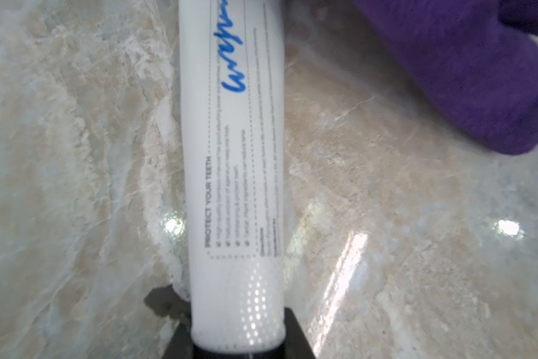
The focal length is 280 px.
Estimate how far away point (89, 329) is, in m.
0.096
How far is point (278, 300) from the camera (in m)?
0.083
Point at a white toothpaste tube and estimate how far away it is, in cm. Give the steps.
Pixel: (234, 149)
Opposite edges: (183, 157), (283, 156)
Apparent size = √((283 - 183)² + (157 - 156)²) = 100 px
Real size ≈ 3.6 cm
Depth = focal length × real size / apparent size = 280 × 3.6 / 100 = 10.1 cm
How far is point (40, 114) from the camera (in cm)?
11.0
